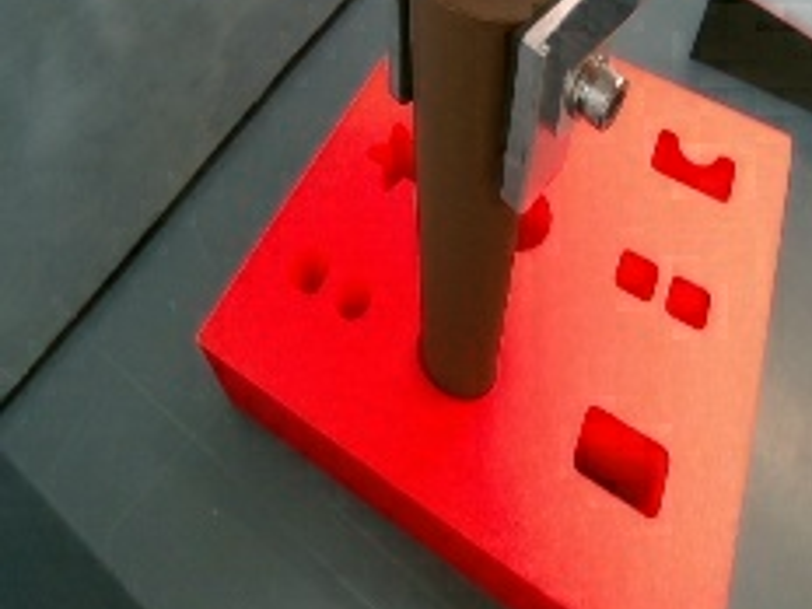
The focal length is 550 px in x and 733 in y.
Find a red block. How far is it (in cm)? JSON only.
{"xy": [596, 491], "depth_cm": 21.4}
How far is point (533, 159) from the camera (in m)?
0.13
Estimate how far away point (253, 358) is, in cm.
24.1
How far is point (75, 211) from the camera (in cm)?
30.4
